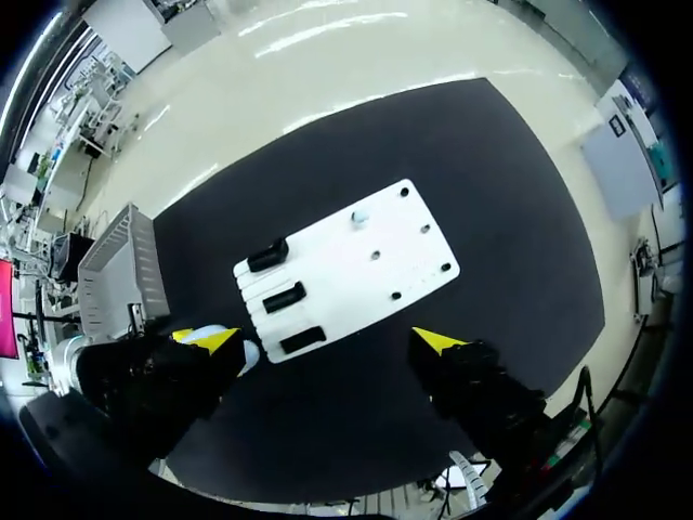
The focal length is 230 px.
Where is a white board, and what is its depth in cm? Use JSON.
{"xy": [350, 264], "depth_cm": 30.9}
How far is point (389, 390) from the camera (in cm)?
27.5
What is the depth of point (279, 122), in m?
0.377
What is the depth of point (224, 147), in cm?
38.2
